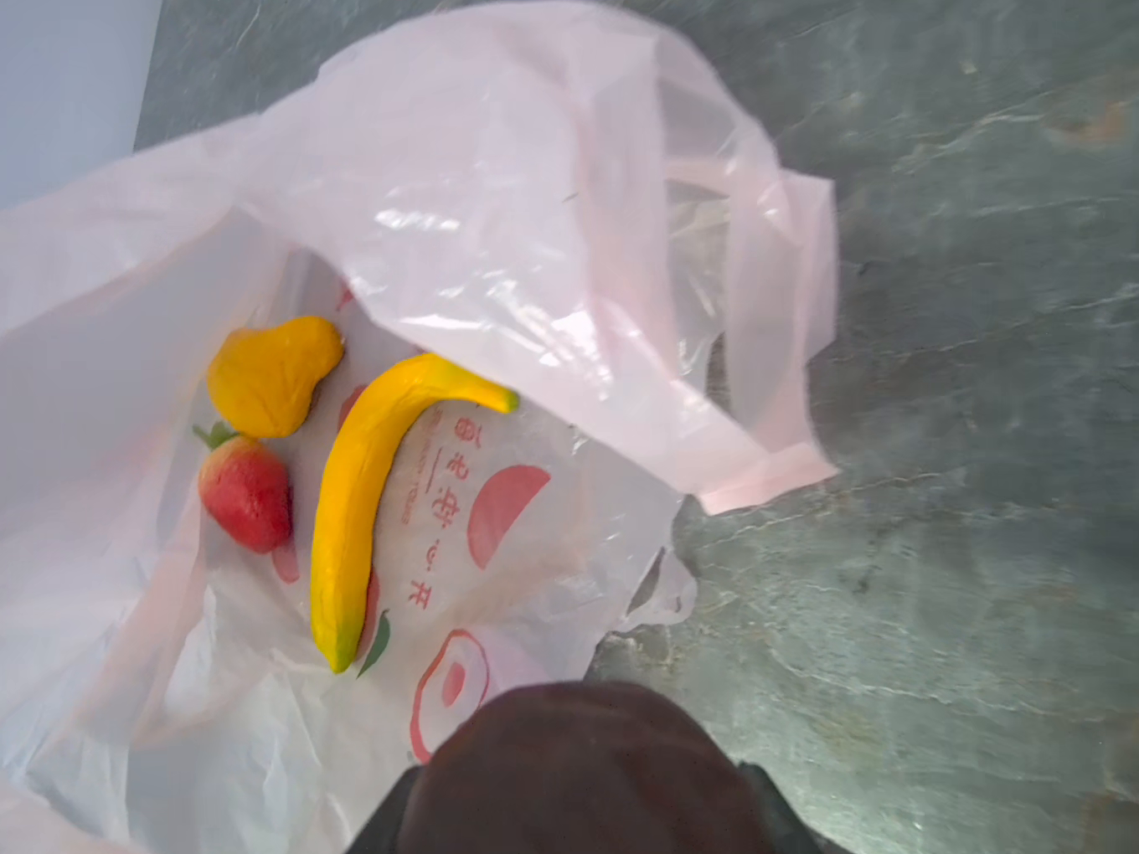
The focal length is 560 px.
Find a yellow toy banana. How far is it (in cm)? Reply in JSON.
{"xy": [357, 499], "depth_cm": 32.5}
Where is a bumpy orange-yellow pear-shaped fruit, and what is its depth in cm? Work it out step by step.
Position in the image: (270, 372)
Edges: (236, 429), (302, 317)
Size in pixels = √((302 - 236)² + (429 - 317)²) = 130 px
Actual size ≈ 7.7 cm
Depth = focal length · actual size / size in pixels = 560 · 7.7 / 130 = 33.2 cm
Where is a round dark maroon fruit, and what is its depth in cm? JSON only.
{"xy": [583, 846], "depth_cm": 6.8}
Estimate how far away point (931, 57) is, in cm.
20.8
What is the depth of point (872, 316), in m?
0.212
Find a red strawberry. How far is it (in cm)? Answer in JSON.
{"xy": [248, 503], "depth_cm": 36.0}
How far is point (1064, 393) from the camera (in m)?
0.183
